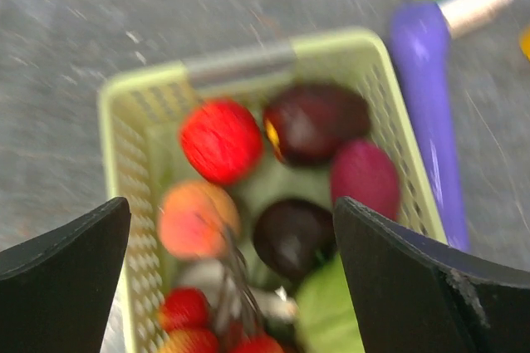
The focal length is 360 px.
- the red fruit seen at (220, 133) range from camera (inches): 10.6
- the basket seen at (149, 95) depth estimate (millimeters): 277
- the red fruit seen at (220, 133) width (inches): 2.4
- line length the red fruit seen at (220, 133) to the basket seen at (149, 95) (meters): 0.063
